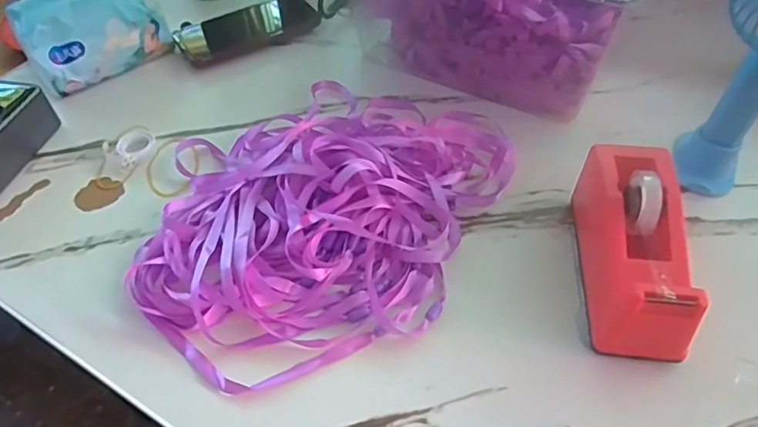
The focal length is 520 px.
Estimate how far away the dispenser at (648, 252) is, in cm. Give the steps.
Opposite edges: (624, 145), (655, 360)
Actual span ≈ 15.9 cm
Apparent span = √((655 − 624)² + (360 − 145)²) = 217 px
Distance from the camera = focal length × actual span ÷ apparent span = 520 × 15.9 ÷ 217 = 38.1 cm
